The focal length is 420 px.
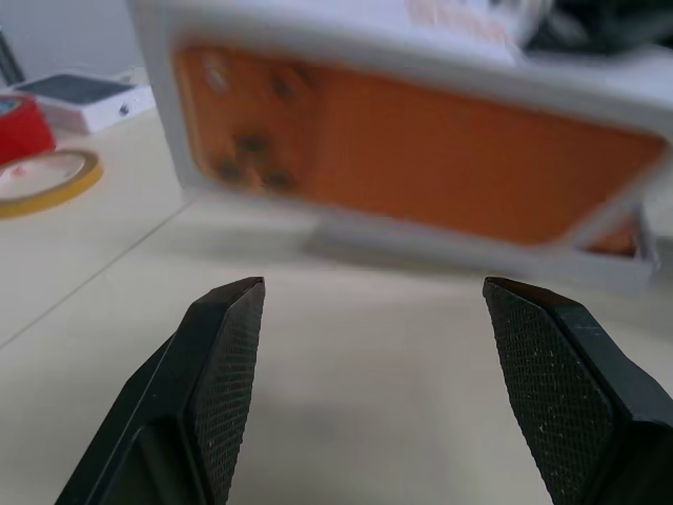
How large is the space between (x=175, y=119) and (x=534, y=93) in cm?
11.7

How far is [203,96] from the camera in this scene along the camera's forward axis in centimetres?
13.6

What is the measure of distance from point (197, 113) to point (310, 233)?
13.6 cm

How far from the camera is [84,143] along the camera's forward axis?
0.440m

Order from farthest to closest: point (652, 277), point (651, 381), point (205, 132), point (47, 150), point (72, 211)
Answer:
1. point (47, 150)
2. point (72, 211)
3. point (652, 277)
4. point (205, 132)
5. point (651, 381)

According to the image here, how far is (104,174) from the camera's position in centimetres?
37.4

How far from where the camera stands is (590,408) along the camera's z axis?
0.061 metres

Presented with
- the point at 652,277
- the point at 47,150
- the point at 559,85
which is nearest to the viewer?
the point at 559,85

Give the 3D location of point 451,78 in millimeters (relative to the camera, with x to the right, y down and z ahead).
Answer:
(31, -48, 113)

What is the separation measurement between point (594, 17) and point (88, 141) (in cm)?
47.7

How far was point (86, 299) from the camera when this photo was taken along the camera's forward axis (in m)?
0.235

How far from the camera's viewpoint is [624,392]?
5.8 cm

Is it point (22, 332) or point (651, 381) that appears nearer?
point (651, 381)

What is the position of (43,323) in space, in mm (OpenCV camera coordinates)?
(-159, 38, 222)

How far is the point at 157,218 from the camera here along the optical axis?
0.300 metres

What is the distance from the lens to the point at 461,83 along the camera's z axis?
4.41 inches

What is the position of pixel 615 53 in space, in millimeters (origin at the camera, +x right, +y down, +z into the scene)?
(74, -53, 109)

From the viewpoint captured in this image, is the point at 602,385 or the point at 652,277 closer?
the point at 602,385

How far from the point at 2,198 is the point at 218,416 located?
36.9 cm

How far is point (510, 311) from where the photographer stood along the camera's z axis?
89mm

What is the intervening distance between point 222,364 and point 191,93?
10.2cm

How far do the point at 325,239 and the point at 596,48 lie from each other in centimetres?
17.9

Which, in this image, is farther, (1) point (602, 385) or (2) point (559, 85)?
(2) point (559, 85)
